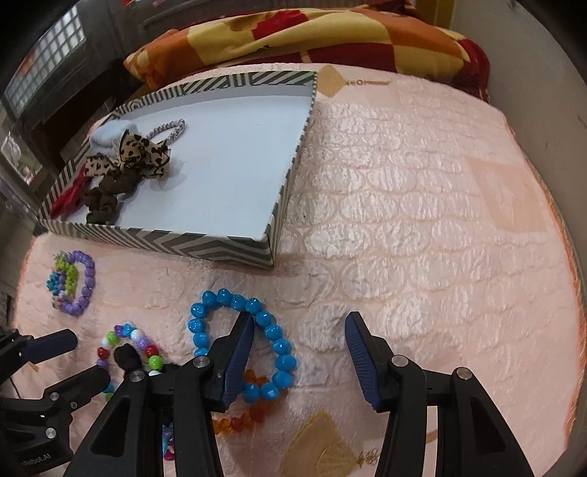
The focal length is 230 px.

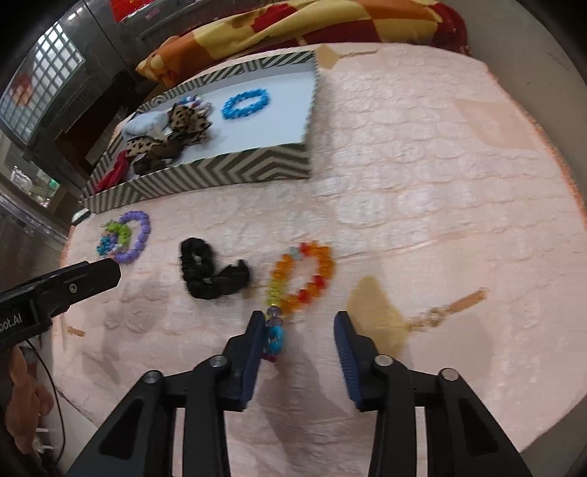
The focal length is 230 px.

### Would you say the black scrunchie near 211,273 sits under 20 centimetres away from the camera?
Yes.

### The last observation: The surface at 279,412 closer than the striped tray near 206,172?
Yes.

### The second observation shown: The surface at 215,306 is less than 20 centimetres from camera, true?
Yes.

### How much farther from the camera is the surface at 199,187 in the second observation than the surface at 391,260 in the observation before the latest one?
4.8 centimetres.

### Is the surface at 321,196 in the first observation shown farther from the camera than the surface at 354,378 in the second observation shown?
Yes.

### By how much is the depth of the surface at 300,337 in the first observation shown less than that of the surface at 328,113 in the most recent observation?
7.8 centimetres.

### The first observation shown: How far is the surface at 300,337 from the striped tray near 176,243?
Around 8.7 centimetres.

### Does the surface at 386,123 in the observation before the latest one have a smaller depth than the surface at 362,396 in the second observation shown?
No.

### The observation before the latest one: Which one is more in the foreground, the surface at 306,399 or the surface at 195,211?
The surface at 306,399.

